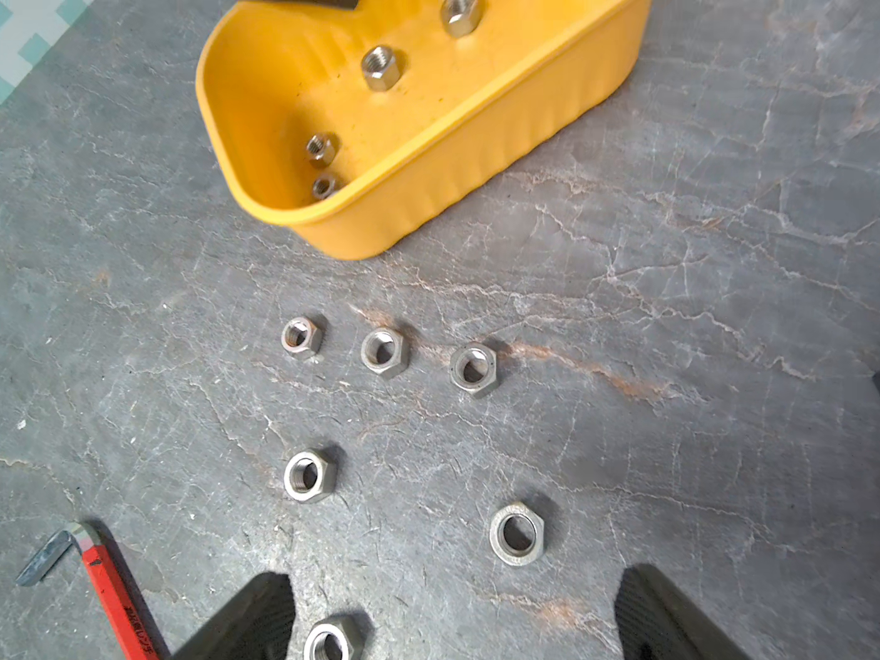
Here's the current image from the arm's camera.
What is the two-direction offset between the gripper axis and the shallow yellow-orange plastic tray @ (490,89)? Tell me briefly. Go 15 mm right and 107 mm up.
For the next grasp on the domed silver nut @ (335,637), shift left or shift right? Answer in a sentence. Relative to the end effector, the domed silver nut @ (335,637) falls on the left.
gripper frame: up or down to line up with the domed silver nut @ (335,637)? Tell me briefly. The gripper should go down.
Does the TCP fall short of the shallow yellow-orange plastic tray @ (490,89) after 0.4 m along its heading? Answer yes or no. no
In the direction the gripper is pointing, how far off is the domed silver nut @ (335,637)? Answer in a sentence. The gripper's remaining advance to be level with the domed silver nut @ (335,637) is 64 mm.
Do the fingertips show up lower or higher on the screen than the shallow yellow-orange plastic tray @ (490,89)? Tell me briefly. The fingertips are lower in the photo.
